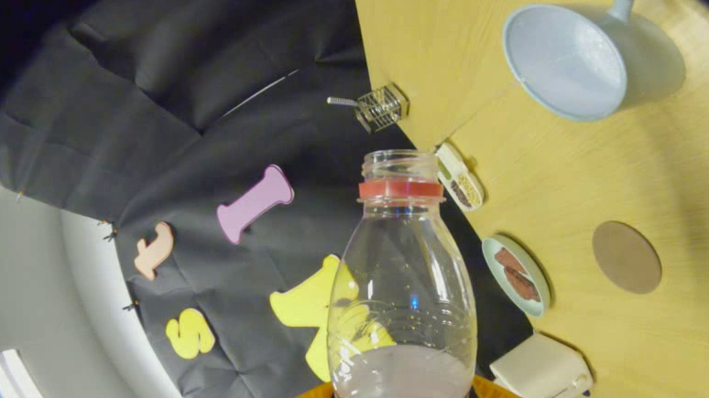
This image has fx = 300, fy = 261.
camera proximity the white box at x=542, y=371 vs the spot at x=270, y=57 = white box at x=542, y=371
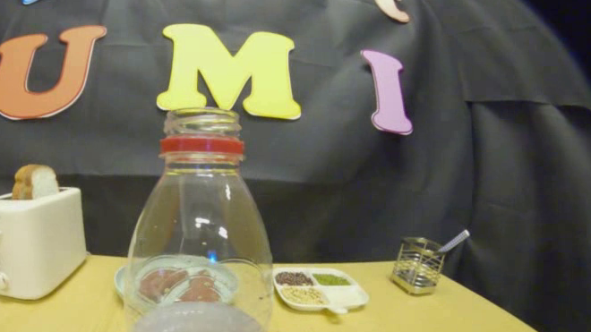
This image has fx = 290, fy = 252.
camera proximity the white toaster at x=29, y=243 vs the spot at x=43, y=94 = white toaster at x=29, y=243
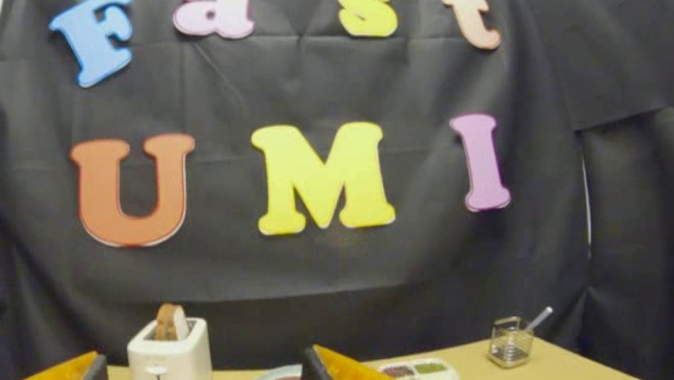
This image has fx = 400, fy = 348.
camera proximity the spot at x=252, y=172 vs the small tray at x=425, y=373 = small tray at x=425, y=373
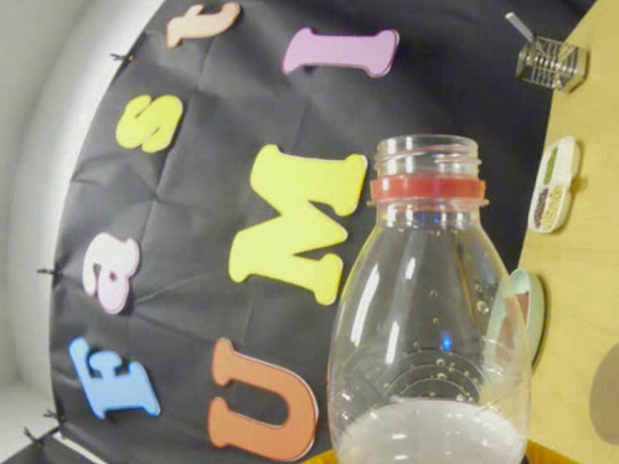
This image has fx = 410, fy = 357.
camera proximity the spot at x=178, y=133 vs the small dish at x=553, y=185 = small dish at x=553, y=185
